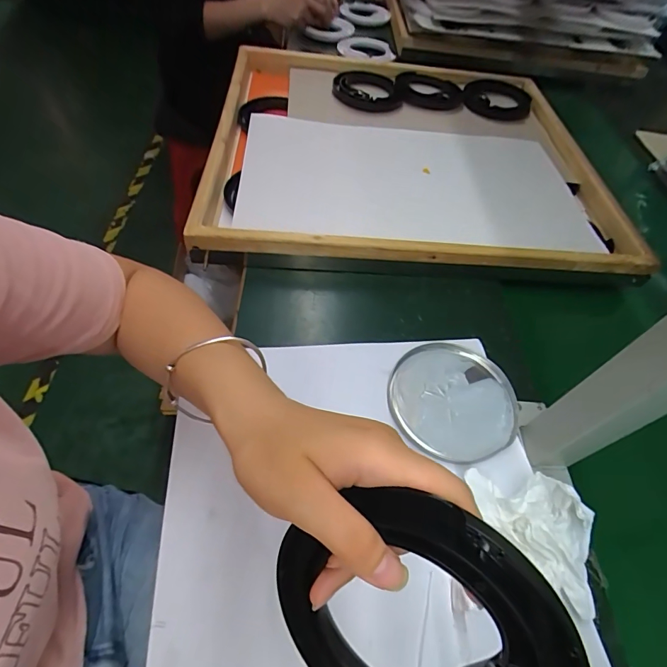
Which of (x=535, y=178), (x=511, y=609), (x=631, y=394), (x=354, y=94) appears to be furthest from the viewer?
(x=354, y=94)

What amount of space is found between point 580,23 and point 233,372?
998 millimetres

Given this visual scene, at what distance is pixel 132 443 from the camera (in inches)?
43.33

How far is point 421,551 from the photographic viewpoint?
16.4 centimetres

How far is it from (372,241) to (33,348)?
35.2 cm

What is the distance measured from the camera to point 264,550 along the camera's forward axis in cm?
31.6

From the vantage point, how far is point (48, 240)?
0.277 m

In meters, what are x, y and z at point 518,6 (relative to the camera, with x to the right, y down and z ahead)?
(0.371, -0.655, 0.808)

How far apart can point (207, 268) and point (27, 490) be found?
32.7cm

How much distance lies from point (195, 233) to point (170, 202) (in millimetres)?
1661

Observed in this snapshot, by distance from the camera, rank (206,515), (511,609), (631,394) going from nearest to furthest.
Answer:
(511,609) → (631,394) → (206,515)

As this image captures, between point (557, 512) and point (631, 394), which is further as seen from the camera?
point (557, 512)

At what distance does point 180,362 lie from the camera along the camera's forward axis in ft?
0.874

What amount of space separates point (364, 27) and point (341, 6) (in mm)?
150

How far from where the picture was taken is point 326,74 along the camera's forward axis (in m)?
0.772

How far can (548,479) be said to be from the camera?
0.347 m

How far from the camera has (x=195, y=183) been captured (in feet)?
4.205

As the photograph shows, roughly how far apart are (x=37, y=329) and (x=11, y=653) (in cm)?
17.1

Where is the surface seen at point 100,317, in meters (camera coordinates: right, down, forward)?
(-0.167, -0.011, 0.289)

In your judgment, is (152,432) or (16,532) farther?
(152,432)

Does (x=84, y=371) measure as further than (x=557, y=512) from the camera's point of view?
Yes

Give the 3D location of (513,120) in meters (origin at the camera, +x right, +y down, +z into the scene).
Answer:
(0.341, -0.404, 0.764)

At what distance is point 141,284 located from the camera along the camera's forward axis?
319 mm
